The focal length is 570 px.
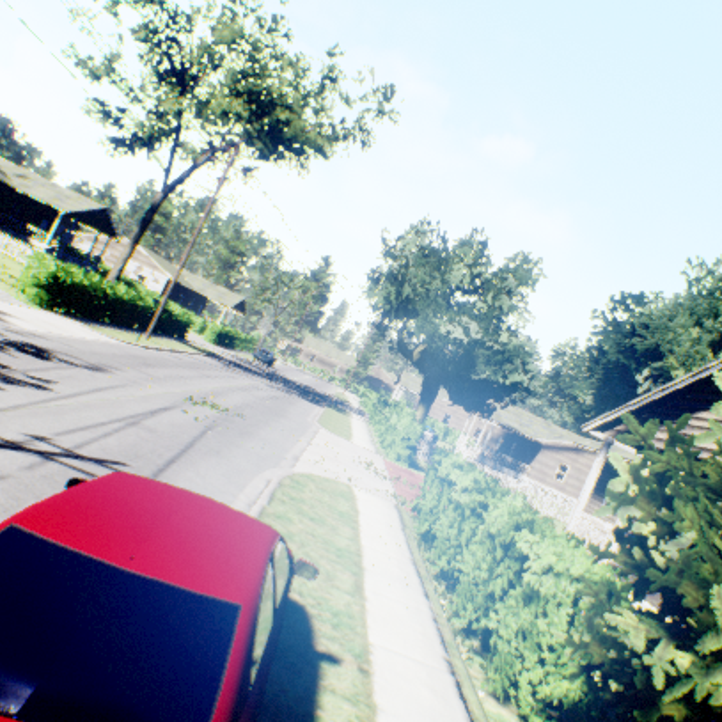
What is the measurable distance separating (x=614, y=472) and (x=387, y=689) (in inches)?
860

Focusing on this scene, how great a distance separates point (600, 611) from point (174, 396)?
54.6 feet

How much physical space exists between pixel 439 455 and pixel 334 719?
1088 centimetres

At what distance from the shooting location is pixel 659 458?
168 inches

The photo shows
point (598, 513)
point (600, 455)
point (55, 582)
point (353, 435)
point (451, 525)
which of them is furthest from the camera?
point (353, 435)

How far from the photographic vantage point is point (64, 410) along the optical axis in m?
12.0

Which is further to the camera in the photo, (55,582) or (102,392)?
(102,392)

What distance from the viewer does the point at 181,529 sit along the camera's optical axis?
369cm

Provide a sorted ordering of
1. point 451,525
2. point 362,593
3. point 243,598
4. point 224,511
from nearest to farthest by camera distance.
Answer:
1. point 243,598
2. point 224,511
3. point 362,593
4. point 451,525

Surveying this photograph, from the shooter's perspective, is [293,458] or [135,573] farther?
[293,458]

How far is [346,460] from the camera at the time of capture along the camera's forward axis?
20.6 meters

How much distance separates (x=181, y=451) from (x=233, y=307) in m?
72.9

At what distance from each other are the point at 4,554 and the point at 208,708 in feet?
4.16

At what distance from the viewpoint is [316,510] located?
39.0ft

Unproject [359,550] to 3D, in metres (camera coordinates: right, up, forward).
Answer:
(0.01, -3.48, 10.26)

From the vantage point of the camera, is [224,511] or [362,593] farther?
[362,593]

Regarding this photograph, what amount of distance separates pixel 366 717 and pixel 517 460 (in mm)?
51065

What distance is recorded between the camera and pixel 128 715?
2.51 meters

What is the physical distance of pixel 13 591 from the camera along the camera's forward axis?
283cm

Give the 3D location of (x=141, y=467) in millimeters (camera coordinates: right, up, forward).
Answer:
(-3718, -1882, 10366)

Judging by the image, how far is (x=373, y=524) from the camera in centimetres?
1270

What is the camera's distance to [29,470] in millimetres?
8239

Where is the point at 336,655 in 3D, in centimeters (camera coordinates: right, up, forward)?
(-24, -323, 613)
